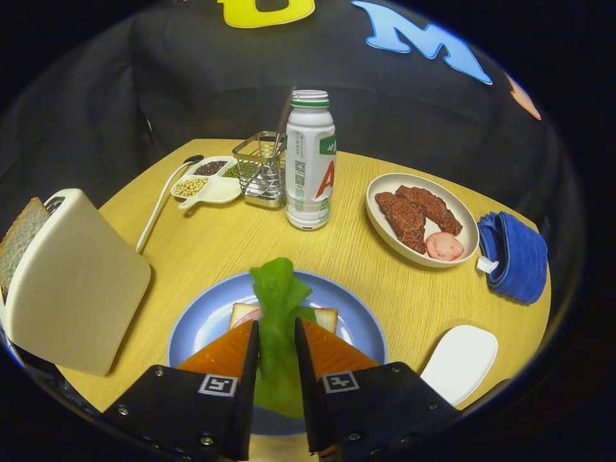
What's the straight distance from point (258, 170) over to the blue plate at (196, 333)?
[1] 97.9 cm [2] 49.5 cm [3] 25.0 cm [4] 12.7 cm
3
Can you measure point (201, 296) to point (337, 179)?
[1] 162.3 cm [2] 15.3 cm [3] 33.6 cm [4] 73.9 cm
3
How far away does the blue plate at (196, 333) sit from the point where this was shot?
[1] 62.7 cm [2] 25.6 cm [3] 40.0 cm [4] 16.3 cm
4
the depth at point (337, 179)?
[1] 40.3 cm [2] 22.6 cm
1
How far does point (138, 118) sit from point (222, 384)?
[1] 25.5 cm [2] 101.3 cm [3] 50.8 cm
2
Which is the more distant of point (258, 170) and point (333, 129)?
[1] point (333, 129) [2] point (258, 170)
2
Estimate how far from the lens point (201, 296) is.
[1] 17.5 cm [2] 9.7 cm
1
